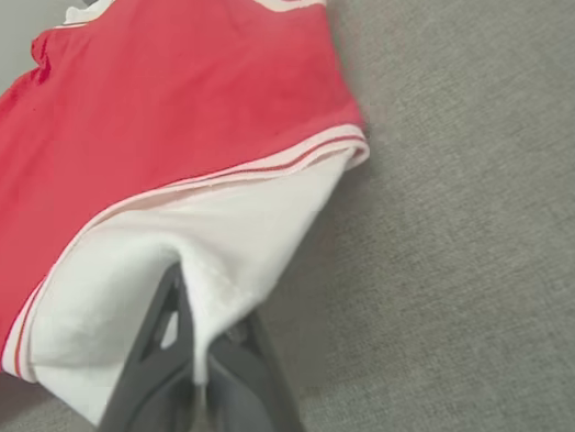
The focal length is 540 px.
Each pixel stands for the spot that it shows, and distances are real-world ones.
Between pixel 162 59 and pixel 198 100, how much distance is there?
5.6 cm

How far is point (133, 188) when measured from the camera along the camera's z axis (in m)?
0.243

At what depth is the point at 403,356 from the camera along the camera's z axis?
0.164 m

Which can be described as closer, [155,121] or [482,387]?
[482,387]

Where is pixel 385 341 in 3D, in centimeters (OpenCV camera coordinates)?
(2.9, 3.8, 16.8)

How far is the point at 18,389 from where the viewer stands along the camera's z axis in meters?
0.244

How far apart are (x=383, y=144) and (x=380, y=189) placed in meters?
0.018

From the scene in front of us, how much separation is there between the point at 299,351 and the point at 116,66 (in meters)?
0.226

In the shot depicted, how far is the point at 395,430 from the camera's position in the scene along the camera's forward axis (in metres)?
0.157

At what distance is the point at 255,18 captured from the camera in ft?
0.874

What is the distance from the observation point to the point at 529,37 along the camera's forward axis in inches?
7.49

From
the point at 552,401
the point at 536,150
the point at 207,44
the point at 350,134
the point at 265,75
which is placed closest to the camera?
the point at 552,401

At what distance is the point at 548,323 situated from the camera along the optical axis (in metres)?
0.151

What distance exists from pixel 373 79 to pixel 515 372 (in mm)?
117

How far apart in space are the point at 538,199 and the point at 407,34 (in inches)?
3.46

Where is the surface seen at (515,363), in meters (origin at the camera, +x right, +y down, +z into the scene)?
(0.058, 0.038, 0.151)

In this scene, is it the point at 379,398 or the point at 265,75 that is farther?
the point at 265,75

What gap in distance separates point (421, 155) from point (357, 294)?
5.1 cm

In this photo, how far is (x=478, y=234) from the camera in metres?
0.168

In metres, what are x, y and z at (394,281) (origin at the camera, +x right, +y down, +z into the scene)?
(0.032, 0.020, 0.174)

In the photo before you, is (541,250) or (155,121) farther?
(155,121)

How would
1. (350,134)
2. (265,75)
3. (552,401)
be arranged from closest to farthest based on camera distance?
1. (552,401)
2. (350,134)
3. (265,75)

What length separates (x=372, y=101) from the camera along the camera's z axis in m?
0.211
